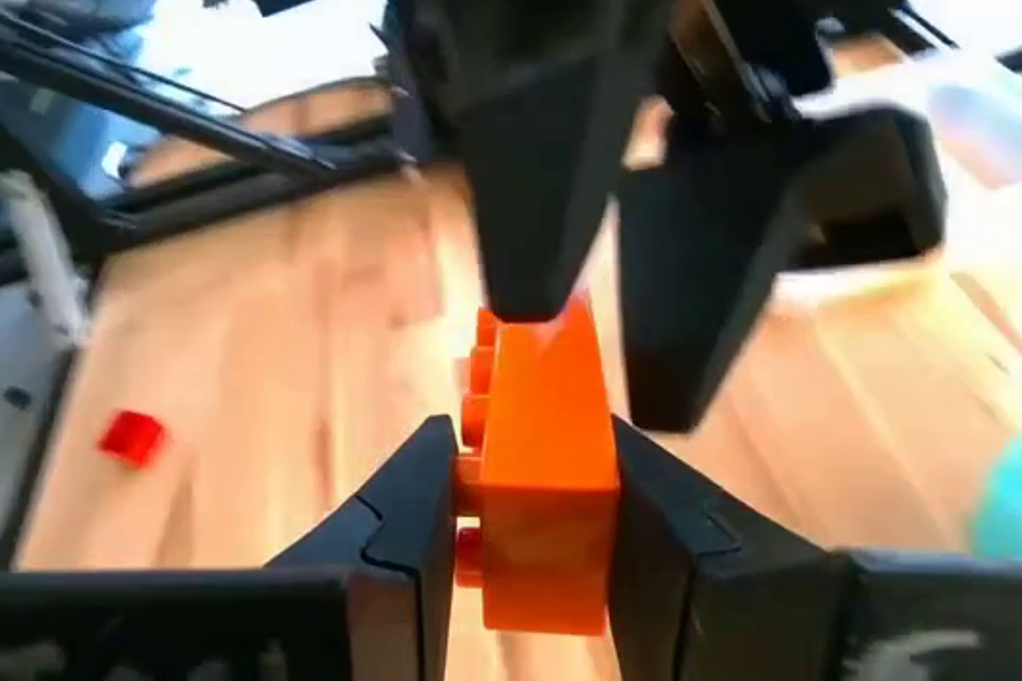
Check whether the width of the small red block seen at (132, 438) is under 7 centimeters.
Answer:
Yes
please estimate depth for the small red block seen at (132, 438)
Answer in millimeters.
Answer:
Approx. 430 millimeters
